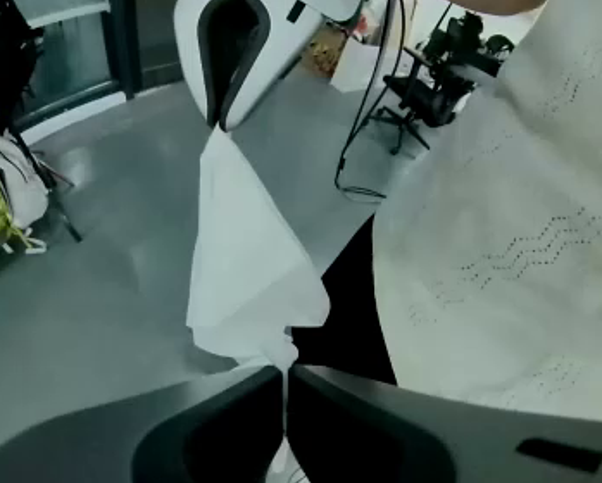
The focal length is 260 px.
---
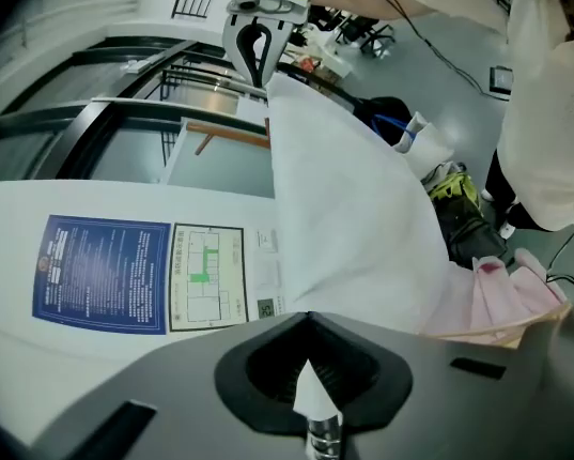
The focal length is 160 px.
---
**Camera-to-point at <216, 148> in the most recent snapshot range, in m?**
1.11

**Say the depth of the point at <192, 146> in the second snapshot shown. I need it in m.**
1.03

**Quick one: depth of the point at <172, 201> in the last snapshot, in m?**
0.47

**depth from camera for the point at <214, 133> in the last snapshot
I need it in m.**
0.51

